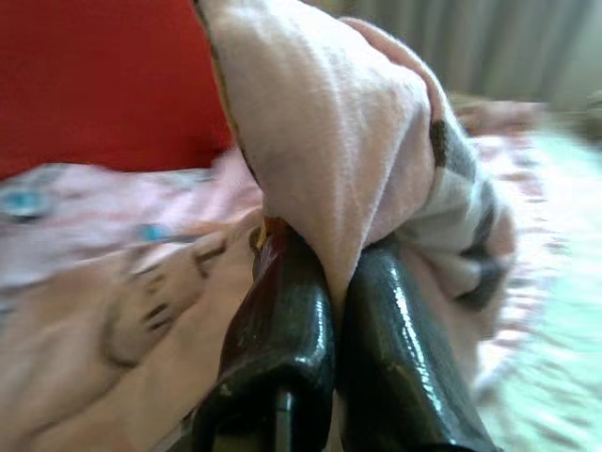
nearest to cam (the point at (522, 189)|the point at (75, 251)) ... The point at (75, 251)
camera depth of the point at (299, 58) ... 65 mm
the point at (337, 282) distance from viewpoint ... 64 mm
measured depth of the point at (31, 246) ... 383 mm
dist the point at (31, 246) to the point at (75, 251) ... 40 mm
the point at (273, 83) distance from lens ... 65 mm
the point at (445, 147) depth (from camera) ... 81 mm
